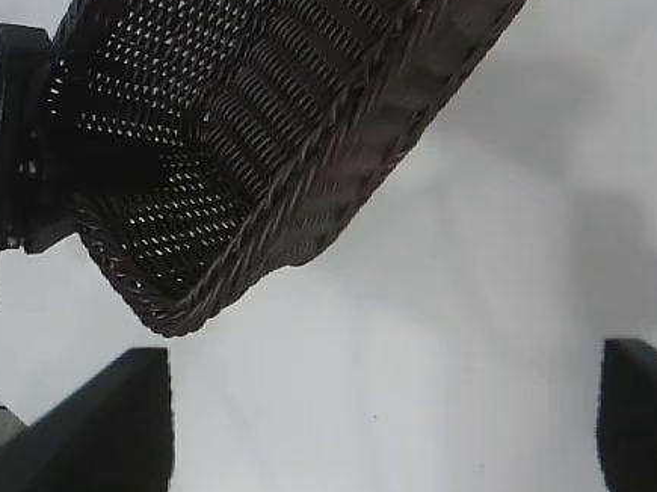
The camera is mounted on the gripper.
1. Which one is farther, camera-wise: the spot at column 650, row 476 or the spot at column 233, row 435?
The spot at column 233, row 435.
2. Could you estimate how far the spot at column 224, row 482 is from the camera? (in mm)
Approximately 437 mm.
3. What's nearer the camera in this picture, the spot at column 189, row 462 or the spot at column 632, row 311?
The spot at column 632, row 311.
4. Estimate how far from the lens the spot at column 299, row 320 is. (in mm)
Approximately 423 mm.
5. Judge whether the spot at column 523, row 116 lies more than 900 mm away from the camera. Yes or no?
No.
